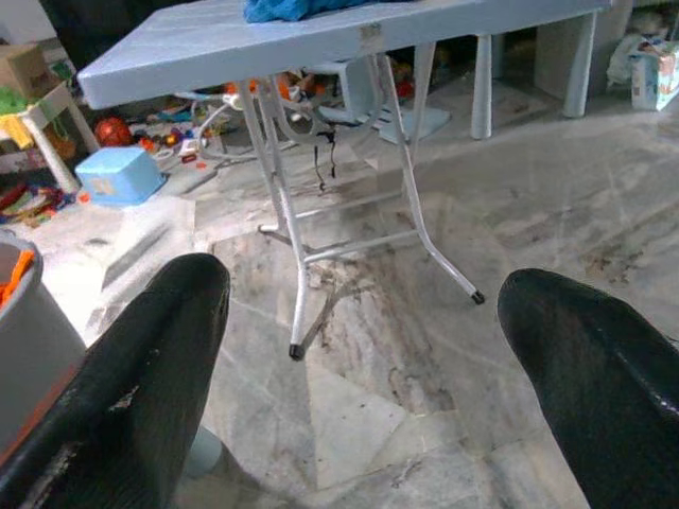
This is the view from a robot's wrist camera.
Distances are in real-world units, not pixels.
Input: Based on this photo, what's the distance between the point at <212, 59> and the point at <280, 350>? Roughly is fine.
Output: 75cm
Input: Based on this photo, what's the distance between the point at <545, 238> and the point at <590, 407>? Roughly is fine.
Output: 135cm
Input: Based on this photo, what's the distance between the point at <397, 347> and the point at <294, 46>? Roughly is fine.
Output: 73cm
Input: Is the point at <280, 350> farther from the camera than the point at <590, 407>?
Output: yes
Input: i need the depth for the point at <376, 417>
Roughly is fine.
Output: 94cm
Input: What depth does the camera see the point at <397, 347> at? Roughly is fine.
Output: 107cm
